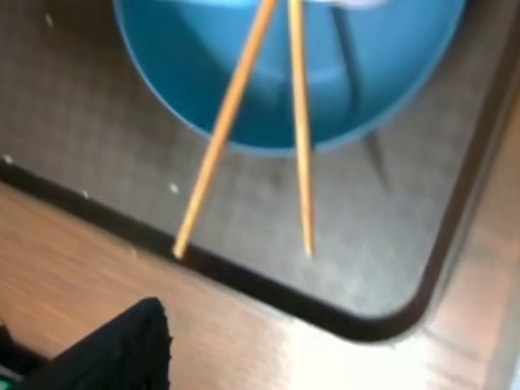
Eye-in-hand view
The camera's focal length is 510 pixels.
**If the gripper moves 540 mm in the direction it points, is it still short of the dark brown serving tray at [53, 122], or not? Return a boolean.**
False

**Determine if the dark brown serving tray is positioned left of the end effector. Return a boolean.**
True

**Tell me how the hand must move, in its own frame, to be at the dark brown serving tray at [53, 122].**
Left 212 mm, down 63 mm, forward 277 mm

